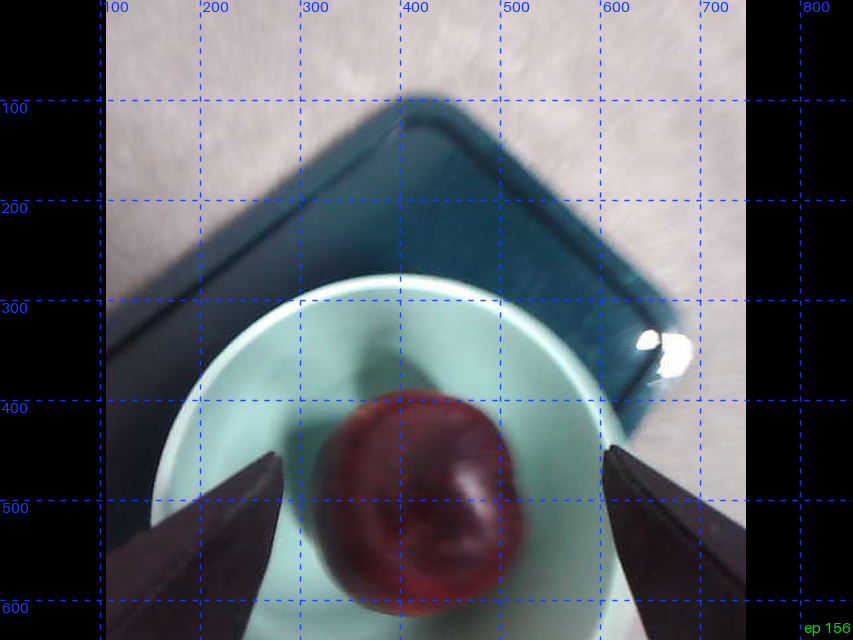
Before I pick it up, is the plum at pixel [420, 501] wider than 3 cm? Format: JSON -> {"answer": true}
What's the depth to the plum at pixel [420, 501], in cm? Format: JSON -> {"answer_cm": 15.7}
